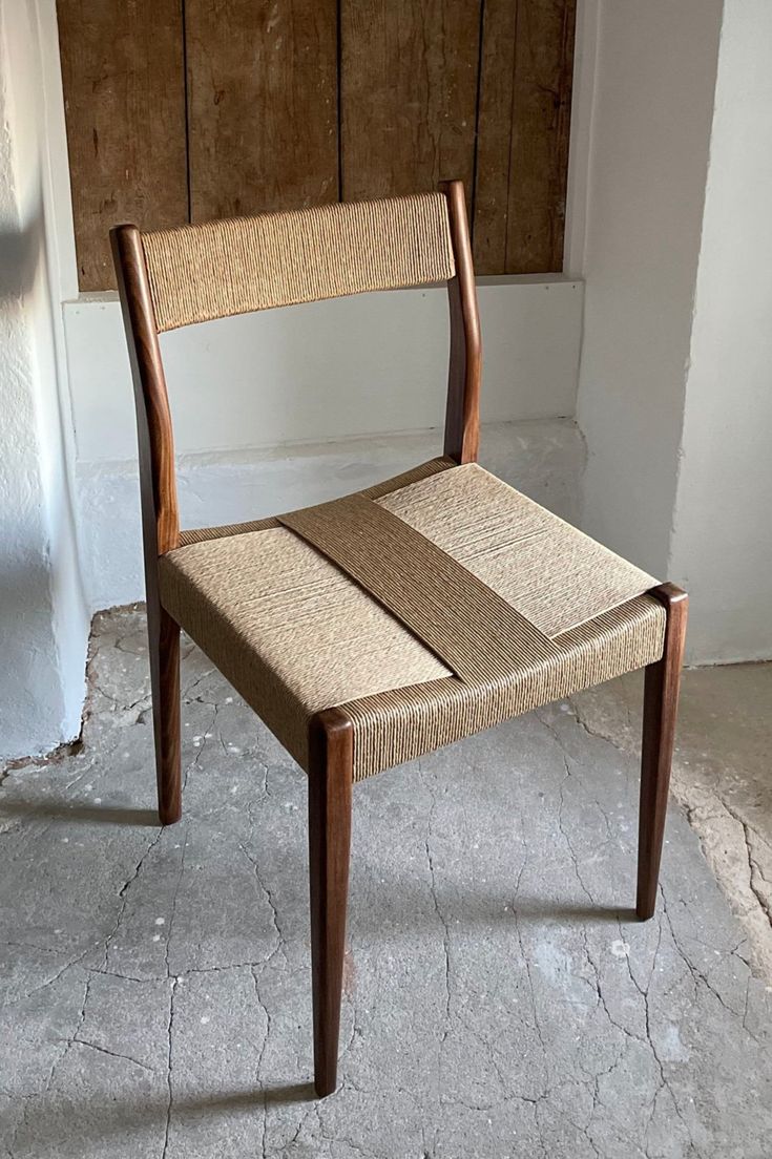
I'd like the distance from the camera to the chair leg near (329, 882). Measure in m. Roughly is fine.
1.93 m.
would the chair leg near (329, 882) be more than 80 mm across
No.
